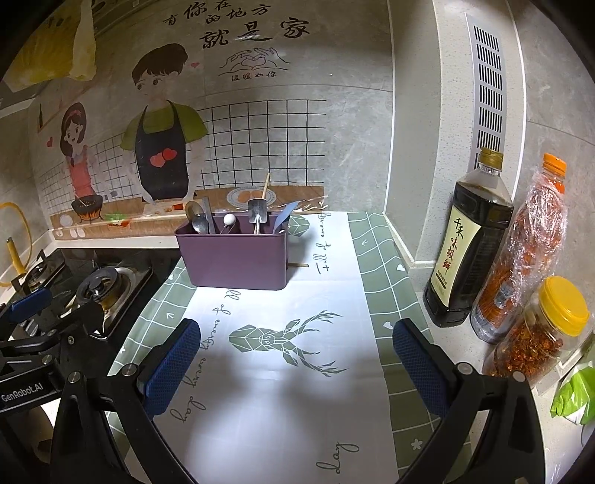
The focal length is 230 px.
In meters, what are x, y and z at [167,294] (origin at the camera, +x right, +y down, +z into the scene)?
(-0.232, 0.074, 0.361)

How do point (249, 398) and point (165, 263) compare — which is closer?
point (249, 398)

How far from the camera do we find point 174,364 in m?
0.074

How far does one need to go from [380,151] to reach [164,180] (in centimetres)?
52.2

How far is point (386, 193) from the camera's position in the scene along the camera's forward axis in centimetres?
48.9

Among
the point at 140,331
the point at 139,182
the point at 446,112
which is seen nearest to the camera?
the point at 446,112

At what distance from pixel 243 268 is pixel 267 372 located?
6.73 inches

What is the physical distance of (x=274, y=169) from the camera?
47.5cm

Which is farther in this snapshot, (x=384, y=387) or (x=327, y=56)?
(x=327, y=56)

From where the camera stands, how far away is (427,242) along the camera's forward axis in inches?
13.06

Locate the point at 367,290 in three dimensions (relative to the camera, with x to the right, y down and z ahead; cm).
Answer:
(12.1, 6.4, 37.6)

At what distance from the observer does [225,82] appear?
36.5 cm

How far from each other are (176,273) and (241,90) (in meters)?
0.401

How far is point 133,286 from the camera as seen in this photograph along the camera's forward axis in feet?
1.222

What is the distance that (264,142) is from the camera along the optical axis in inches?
17.40

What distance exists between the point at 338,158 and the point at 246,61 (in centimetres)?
29.4

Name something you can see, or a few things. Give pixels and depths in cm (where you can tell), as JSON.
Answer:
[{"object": "wooden stick", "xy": [299, 265], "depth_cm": 43.9}, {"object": "yellow-lidded jar", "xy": [539, 331]}, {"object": "dark soy sauce bottle", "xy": [470, 242], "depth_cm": 22.3}]

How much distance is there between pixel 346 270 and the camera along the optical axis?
16.61 inches
